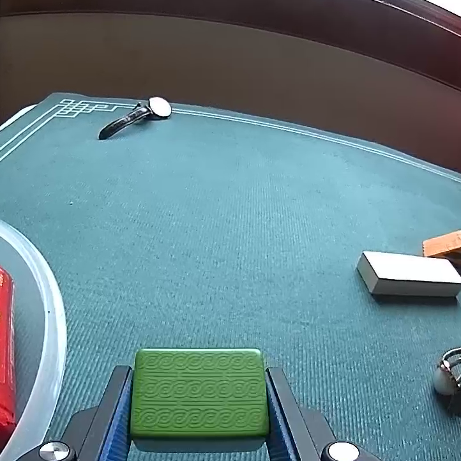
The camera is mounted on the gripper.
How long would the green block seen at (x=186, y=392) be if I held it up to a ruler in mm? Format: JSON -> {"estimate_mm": 38}
